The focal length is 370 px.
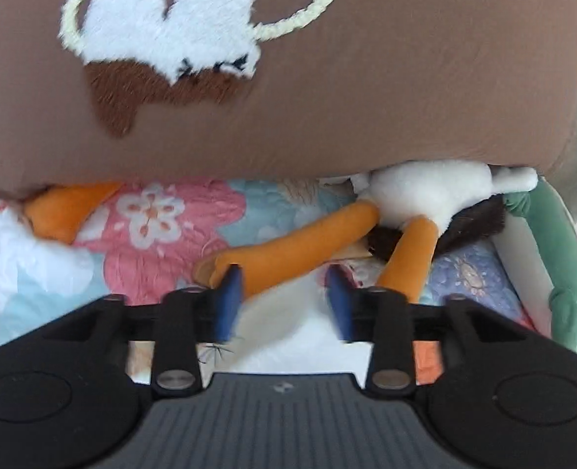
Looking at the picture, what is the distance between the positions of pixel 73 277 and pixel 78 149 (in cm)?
8.4

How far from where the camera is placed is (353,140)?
25.5 centimetres

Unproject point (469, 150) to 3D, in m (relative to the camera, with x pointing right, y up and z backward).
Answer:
(0.164, 0.072, -0.298)

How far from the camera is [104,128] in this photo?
0.196m

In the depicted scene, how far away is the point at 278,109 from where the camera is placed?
0.714 feet

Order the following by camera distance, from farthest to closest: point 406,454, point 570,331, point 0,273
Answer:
point 570,331 → point 0,273 → point 406,454

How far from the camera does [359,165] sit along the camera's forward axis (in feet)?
0.921

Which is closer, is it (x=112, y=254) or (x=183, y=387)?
(x=183, y=387)

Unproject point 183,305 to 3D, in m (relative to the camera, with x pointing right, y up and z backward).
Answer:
(-0.028, -0.019, -0.094)

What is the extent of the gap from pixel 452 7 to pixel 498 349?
0.758ft

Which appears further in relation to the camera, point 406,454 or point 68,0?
point 68,0

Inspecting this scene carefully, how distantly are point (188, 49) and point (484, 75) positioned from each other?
225 millimetres

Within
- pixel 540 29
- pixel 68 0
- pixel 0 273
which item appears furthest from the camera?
pixel 540 29

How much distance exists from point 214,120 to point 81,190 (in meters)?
0.118

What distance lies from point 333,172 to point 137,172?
150 mm

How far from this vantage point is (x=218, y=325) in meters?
0.103

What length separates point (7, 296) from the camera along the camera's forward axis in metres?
0.190

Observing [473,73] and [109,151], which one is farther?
[473,73]

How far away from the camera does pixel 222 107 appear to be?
0.206 meters

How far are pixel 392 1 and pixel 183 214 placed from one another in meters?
0.217

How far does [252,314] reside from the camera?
0.253 meters

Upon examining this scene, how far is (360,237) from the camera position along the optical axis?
0.309 metres

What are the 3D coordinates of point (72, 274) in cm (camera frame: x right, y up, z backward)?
(-14.2, -3.0, -21.3)
